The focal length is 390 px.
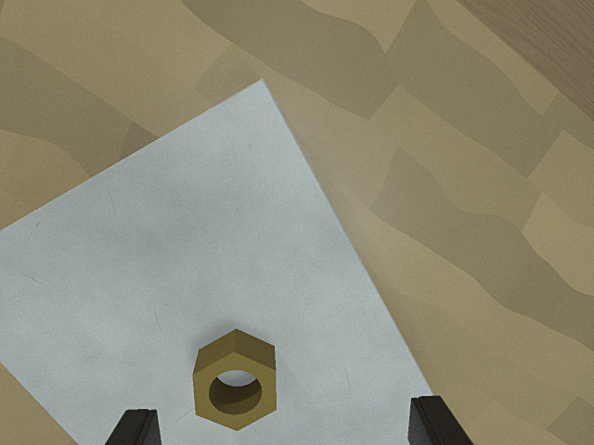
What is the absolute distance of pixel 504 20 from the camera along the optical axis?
788 millimetres

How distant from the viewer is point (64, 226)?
7.01 inches

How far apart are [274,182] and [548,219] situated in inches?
7.07

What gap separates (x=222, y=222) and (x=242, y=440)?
0.126 metres

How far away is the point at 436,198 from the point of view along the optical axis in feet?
0.770

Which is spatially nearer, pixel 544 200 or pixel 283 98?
pixel 283 98

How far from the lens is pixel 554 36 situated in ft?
2.640

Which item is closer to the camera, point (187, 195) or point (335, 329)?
point (187, 195)

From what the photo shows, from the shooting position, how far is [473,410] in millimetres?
281

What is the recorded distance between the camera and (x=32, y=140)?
206mm

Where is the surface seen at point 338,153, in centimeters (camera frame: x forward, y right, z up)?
(22.2, 2.3, 3.9)

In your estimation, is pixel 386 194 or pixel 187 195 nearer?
pixel 187 195

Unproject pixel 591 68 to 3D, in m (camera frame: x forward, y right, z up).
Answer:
(0.829, 0.619, 0.324)

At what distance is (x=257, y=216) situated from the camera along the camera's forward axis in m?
0.185

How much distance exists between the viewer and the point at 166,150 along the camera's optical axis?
0.173 meters

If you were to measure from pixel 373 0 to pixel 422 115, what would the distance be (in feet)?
0.213

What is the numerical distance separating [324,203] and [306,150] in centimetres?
4.7
